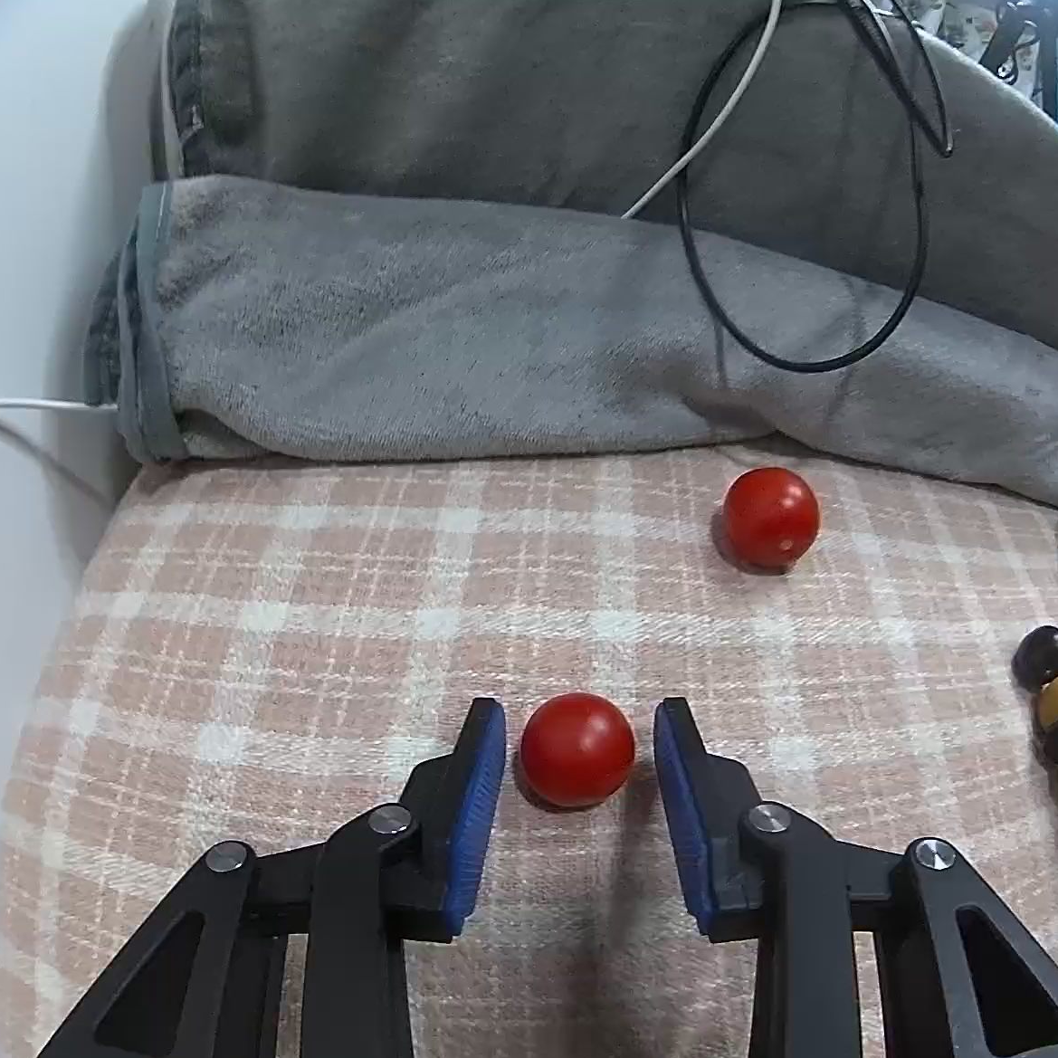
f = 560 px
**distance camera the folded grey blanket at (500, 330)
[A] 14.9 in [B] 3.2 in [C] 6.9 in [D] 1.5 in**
[C]

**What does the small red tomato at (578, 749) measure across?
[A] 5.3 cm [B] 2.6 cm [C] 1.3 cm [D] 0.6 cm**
[B]

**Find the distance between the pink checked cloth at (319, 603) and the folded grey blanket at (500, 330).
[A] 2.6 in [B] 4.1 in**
[B]

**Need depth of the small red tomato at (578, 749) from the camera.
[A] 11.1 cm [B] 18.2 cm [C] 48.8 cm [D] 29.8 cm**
[A]

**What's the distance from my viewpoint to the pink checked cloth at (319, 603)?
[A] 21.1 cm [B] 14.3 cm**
[B]

